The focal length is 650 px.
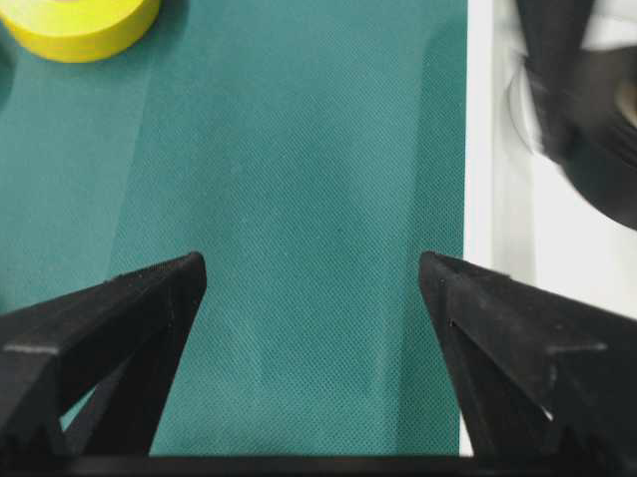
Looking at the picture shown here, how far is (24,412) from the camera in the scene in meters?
0.08

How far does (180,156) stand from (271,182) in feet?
0.13

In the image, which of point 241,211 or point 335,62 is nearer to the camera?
point 241,211

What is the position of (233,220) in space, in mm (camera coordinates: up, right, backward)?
(8, -36, -270)

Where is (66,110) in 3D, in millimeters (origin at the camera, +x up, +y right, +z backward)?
(56, -109, -281)

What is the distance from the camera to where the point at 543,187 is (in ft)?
0.93

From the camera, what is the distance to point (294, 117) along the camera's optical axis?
0.29 meters

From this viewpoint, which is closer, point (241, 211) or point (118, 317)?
point (118, 317)

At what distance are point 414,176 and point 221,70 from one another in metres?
0.10

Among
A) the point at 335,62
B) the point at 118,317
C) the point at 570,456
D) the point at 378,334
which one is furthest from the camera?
the point at 335,62

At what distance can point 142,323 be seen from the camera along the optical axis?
116 mm

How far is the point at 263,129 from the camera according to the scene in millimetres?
285

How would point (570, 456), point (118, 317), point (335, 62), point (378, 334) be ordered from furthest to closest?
point (335, 62) → point (378, 334) → point (118, 317) → point (570, 456)

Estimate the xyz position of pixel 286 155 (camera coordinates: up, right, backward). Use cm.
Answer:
(3.6, -1.4, -28.2)

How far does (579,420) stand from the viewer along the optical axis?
78mm

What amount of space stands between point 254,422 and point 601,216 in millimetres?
171

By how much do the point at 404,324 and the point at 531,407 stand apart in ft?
0.46

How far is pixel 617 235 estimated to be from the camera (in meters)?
0.28

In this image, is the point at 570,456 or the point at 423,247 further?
the point at 423,247

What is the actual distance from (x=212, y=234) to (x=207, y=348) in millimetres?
47

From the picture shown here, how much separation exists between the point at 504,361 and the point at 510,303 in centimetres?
1.1

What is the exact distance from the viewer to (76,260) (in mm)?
259

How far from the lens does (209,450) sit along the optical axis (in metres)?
0.24
